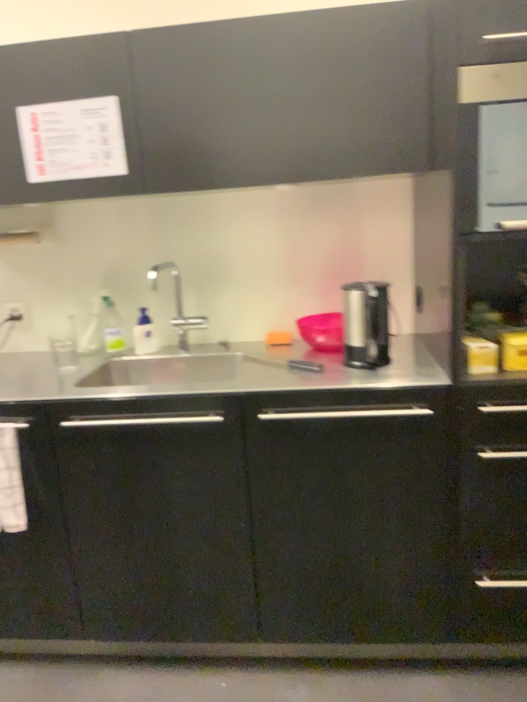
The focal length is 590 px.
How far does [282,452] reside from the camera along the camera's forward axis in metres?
1.61

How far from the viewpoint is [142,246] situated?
7.03 ft

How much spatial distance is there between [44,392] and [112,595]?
0.65 m

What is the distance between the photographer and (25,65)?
1.70m

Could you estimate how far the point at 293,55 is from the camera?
5.31 feet

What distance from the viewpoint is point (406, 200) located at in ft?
6.61

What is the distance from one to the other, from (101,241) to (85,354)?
1.40 feet

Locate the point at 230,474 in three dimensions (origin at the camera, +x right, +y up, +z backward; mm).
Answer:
(-89, -367, -1648)

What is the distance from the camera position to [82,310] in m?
2.21

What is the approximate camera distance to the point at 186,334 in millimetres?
2180

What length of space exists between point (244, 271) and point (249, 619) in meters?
1.15

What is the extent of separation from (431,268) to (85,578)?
150 centimetres

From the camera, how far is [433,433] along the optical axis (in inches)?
61.3

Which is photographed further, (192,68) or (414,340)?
(414,340)

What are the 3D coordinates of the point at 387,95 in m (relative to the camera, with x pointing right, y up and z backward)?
(0.34, 0.67, -1.60)

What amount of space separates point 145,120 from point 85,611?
4.91 feet

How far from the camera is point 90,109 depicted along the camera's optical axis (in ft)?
5.59

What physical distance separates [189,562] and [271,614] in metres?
0.29

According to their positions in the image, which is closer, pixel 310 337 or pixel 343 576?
pixel 343 576

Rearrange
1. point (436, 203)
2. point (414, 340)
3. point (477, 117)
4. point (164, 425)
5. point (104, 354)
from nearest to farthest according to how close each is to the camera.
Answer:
point (477, 117) < point (164, 425) < point (414, 340) < point (436, 203) < point (104, 354)

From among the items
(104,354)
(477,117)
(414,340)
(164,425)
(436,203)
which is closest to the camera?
(477,117)

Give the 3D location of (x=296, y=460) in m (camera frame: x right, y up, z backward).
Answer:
(0.09, -0.32, -1.62)

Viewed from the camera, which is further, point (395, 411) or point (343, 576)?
point (343, 576)
